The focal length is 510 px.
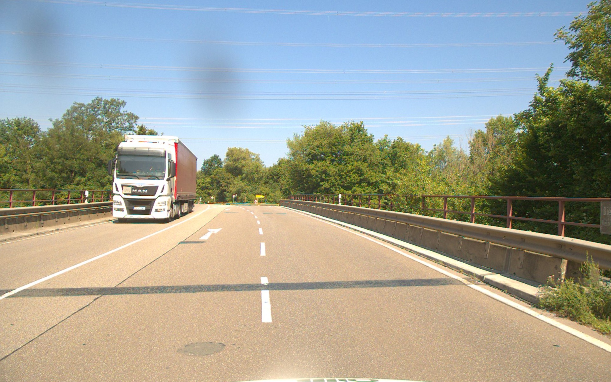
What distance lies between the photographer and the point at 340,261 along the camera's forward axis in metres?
10.9

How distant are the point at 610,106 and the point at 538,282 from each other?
495 centimetres

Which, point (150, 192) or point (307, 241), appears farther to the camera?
point (150, 192)

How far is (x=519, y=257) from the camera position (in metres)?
8.62

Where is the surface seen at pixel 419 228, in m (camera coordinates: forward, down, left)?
(14.19, 1.07, -3.01)

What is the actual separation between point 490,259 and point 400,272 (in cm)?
172

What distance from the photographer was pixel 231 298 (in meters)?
7.26

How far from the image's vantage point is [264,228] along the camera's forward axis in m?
20.2

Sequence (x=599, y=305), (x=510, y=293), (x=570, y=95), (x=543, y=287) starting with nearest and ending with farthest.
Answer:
(x=599, y=305), (x=543, y=287), (x=510, y=293), (x=570, y=95)

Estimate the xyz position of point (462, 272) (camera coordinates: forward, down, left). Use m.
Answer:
(9.60, 1.51, -2.84)

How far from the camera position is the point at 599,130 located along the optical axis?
11888 millimetres

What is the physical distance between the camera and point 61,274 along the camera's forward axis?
9117mm

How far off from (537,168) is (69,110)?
192 feet

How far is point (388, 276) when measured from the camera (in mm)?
9020

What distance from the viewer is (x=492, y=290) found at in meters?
7.98

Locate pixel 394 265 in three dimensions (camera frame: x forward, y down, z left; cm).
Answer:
(1037, 150, -169)

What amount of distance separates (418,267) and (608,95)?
5445 millimetres

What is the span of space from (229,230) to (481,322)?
14.1 m

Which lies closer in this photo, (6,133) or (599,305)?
(599,305)

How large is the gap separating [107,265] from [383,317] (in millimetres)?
6303

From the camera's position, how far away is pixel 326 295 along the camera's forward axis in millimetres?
7498

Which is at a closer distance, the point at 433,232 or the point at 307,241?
the point at 433,232

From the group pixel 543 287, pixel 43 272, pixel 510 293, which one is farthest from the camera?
pixel 43 272
